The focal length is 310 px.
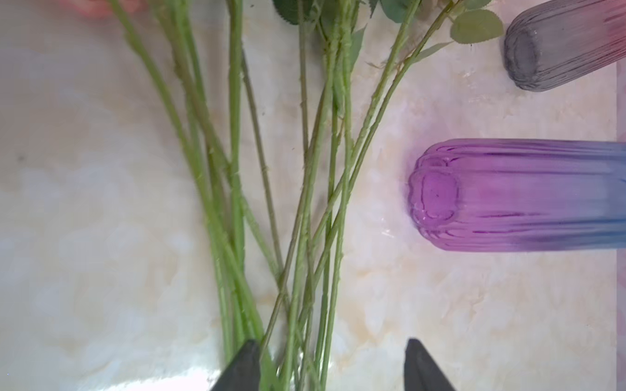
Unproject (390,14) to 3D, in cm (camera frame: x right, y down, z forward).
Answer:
(7.9, -17.3, 30.6)

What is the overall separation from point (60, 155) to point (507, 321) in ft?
1.59

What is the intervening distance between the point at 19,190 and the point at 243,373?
0.597ft

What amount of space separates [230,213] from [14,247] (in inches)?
4.49

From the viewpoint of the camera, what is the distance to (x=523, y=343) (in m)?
0.42

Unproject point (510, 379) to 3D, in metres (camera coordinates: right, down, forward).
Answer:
(0.257, 0.221, 0.400)

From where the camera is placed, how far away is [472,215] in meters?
0.26

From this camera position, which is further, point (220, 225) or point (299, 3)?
point (299, 3)

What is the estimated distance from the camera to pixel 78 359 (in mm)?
196

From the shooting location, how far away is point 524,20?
1.229 feet

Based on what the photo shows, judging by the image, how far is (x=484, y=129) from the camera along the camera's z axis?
1.247ft

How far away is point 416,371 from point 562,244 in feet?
0.69

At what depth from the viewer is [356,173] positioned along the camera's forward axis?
0.27 metres

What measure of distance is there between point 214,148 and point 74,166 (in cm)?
8.1

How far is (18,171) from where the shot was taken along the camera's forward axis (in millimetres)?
182

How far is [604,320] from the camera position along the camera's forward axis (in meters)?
0.54

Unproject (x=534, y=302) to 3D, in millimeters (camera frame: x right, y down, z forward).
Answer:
(312, 141, 430)

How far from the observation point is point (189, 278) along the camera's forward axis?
8.79 inches

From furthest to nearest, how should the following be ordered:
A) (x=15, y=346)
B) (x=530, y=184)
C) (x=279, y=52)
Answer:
1. (x=279, y=52)
2. (x=530, y=184)
3. (x=15, y=346)

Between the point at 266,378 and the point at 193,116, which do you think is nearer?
the point at 193,116

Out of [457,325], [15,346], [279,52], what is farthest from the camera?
[457,325]

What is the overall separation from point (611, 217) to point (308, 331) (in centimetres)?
22.0
